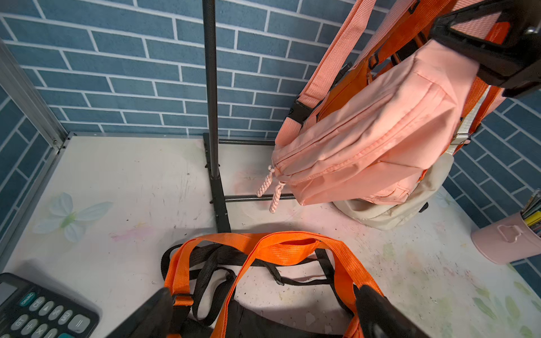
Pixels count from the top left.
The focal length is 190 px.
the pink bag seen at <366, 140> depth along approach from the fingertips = 140mm.
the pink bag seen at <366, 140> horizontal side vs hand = Right.
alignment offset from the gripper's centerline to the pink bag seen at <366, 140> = Right by 111mm; up by 31mm.
